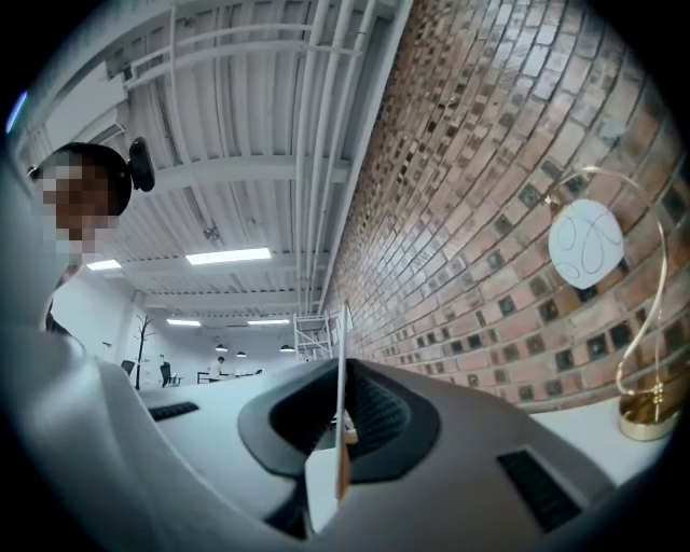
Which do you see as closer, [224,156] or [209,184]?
[224,156]

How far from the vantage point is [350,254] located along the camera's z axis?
1.57 meters

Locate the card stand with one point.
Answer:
[341, 367]

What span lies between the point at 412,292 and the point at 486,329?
366mm

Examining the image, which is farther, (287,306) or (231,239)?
(287,306)

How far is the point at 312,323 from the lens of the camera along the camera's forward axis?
3274 mm

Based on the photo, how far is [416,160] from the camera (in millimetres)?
600

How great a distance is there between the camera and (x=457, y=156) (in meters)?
0.41

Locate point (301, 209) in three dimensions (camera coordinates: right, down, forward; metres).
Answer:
(-0.477, -0.709, 1.675)

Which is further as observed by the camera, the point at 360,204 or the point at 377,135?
the point at 360,204

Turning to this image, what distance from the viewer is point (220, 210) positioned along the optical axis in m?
1.80

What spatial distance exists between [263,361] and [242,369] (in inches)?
26.18

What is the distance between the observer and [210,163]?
1.21 meters

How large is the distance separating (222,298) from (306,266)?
267.8 cm

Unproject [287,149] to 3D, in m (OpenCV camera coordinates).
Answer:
(-0.608, -1.323, 1.413)

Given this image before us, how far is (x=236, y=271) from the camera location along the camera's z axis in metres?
2.53

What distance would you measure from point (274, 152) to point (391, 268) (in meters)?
1.71

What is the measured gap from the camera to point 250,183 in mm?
1626
